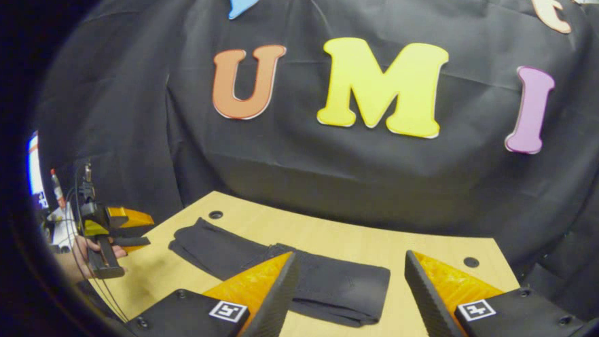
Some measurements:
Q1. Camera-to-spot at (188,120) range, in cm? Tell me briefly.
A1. The scene depth at the spot at (188,120) is 89.8 centimeters.

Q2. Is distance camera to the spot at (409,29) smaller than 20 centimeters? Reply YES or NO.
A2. NO

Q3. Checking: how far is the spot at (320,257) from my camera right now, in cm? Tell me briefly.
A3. The scene depth at the spot at (320,257) is 53.4 centimeters.

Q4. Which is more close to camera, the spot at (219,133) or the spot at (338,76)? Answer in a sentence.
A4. Of the spot at (219,133) and the spot at (338,76), the camera is closer to the spot at (338,76).

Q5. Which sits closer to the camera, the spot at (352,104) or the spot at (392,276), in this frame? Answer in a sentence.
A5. In the depth comparison of the spot at (352,104) and the spot at (392,276), the closer one is the spot at (392,276).

